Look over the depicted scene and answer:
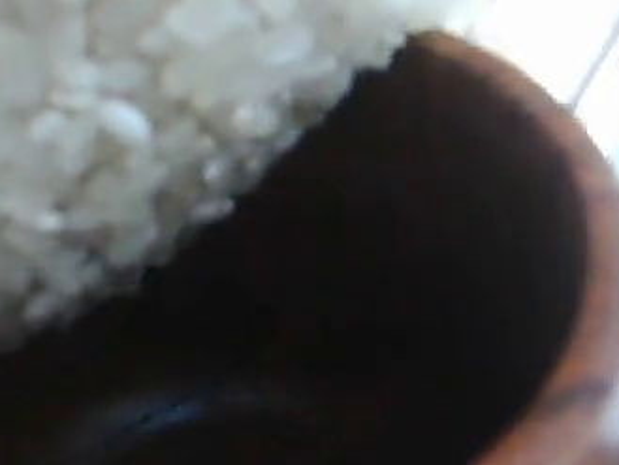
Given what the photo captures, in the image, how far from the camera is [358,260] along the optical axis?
109 mm

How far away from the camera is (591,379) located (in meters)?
0.07

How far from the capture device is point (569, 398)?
65 mm

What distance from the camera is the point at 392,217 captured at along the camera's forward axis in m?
0.10

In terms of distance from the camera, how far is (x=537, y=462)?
6.1cm

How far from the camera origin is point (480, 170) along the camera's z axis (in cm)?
9.3

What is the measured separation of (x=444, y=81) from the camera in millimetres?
92
